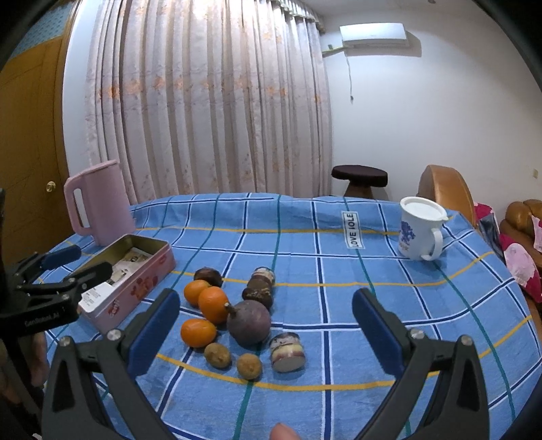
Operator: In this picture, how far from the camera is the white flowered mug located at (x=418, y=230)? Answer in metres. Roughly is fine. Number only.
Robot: 0.29
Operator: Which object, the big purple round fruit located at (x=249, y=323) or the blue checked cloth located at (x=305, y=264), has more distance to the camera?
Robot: blue checked cloth
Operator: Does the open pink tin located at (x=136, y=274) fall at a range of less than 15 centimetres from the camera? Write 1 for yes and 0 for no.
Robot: 0
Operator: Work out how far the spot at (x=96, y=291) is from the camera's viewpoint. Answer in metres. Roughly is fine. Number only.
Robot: 0.28
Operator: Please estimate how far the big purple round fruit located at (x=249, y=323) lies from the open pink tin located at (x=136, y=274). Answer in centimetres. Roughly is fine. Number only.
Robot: 20
